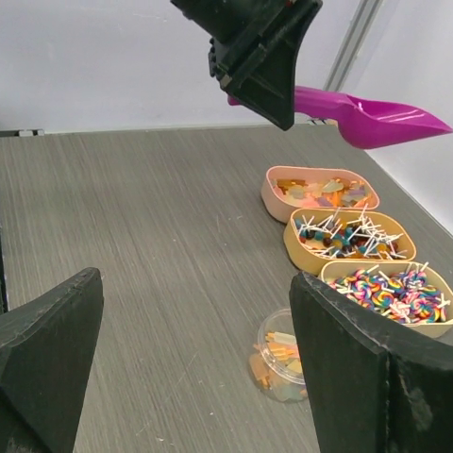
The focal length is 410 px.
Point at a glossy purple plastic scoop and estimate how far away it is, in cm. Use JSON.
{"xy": [379, 123], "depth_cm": 38.1}
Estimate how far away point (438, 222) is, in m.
0.734
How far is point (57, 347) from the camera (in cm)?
10.3
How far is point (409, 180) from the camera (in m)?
0.800
